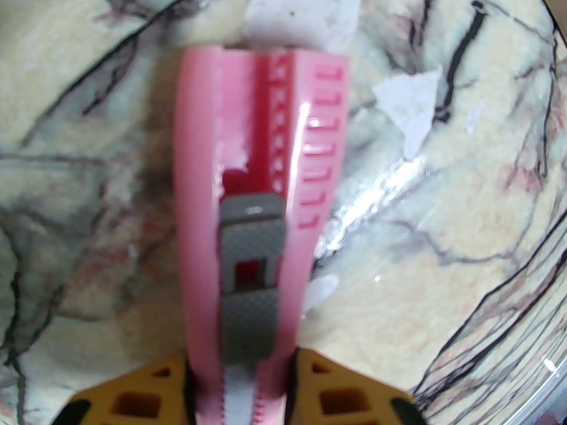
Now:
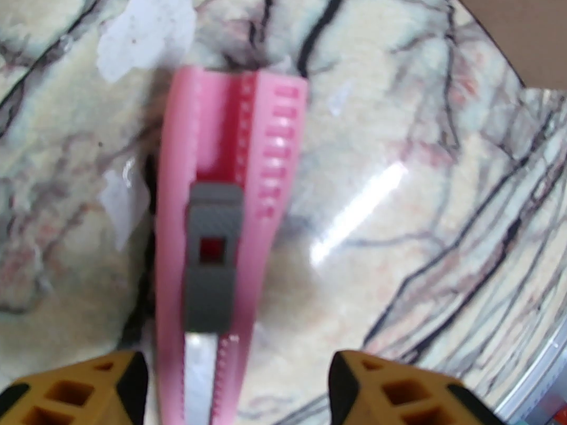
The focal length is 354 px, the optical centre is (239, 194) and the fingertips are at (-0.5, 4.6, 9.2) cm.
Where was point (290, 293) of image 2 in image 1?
[396, 306]
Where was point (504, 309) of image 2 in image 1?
[542, 327]
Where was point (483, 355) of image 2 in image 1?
[517, 369]
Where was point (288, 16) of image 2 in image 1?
[443, 23]
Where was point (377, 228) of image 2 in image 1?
[478, 246]
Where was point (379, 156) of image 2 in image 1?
[493, 178]
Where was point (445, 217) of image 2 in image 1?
[525, 240]
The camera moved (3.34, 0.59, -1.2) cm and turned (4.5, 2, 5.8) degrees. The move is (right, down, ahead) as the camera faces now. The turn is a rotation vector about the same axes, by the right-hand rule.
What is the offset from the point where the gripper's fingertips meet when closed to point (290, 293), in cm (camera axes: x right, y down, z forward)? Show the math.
Match in image 1: (396, 306)
Lens distortion: too large to triangulate
Depth by eye: about 10.8 cm
Right of the camera = (x - centre x) * depth / focal length = (290 - 239) * 10.8 / 354 = 1.6 cm
Down from the camera = (y - centre y) * depth / focal length = (293 - 194) * 10.8 / 354 = 3.0 cm
From the fingertips = (right, down, depth) - fingertips = (1.6, 3.0, 10.8) - (-0.5, 4.6, 9.2) = (2.1, -1.6, 1.6) cm
Between the fingers? no
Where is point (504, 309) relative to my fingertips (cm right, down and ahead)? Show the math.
Match in image 1: (542, 327)
Lens distortion: too large to triangulate
Depth by eye: about 13.8 cm
Right of the camera: about 14.4 cm
Down from the camera: about 6.2 cm
From the fingertips = (right, down, depth) - fingertips = (14.4, 6.2, 13.8) - (-0.5, 4.6, 9.2) = (14.9, 1.6, 4.6) cm
Between the fingers? no
